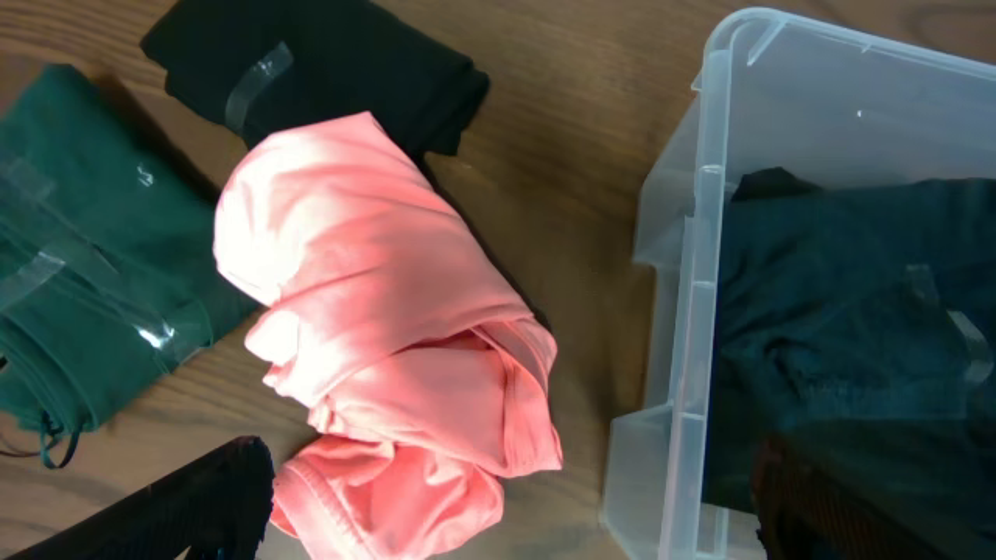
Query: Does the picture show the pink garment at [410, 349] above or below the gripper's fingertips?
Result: The pink garment at [410, 349] appears above the gripper's fingertips in the picture.
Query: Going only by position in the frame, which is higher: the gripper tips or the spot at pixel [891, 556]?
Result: The gripper tips are higher in the frame.
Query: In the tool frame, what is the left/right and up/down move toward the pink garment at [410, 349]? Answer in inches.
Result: Shift 1.8in left and 2.7in down.
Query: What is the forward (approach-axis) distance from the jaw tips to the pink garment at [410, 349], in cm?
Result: About 13.8cm, forward only.
